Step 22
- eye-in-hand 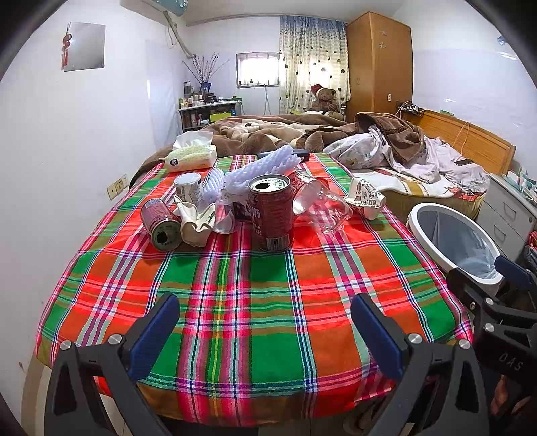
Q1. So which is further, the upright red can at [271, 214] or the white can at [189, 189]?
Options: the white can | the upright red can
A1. the white can

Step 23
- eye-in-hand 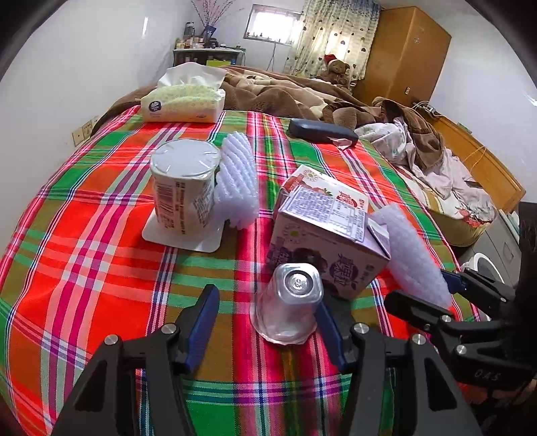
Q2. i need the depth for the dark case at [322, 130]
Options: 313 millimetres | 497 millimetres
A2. 313 millimetres

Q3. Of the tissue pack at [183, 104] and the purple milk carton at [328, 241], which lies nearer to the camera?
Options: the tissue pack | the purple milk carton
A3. the purple milk carton

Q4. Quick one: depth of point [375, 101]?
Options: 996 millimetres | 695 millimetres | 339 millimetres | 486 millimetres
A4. 996 millimetres

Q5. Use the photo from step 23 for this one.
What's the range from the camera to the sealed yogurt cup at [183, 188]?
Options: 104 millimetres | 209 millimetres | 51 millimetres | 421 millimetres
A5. 104 millimetres

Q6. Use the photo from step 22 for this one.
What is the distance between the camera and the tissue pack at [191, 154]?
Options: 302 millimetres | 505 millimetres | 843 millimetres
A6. 505 millimetres

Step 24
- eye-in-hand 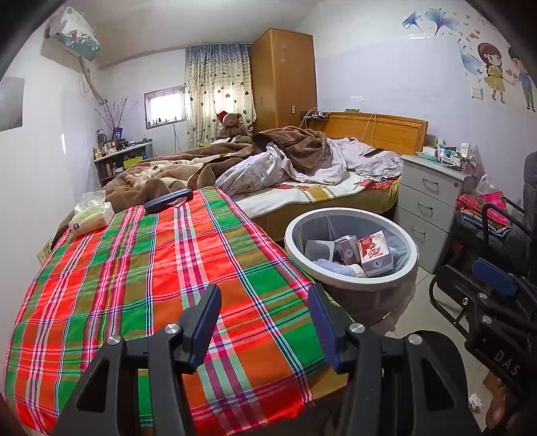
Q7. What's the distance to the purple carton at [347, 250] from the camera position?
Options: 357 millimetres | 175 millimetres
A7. 357 millimetres

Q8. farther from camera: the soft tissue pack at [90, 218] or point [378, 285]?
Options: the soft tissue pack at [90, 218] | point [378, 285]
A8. the soft tissue pack at [90, 218]

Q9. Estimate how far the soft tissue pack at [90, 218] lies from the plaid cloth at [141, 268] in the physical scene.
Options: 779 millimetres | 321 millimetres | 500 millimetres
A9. 321 millimetres

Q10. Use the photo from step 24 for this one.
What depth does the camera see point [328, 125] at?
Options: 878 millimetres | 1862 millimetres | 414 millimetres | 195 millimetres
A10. 1862 millimetres

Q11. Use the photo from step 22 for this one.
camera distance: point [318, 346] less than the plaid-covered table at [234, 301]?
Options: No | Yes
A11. Yes

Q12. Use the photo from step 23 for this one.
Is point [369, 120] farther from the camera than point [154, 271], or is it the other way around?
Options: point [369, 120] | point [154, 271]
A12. point [369, 120]

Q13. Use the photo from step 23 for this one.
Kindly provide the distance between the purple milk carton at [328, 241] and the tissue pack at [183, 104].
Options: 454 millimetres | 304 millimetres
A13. 304 millimetres

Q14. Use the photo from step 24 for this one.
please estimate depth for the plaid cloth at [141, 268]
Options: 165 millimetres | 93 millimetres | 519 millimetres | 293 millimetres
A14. 293 millimetres

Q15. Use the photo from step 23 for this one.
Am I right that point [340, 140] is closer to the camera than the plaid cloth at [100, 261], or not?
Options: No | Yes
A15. No

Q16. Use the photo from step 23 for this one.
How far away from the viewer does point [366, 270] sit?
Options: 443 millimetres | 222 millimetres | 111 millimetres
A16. 111 millimetres

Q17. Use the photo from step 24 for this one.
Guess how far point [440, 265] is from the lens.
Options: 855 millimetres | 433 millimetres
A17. 855 millimetres

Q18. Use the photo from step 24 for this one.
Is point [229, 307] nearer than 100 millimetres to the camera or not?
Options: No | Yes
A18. No

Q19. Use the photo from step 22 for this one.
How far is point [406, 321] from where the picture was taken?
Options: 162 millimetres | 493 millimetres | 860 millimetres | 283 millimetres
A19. 162 millimetres

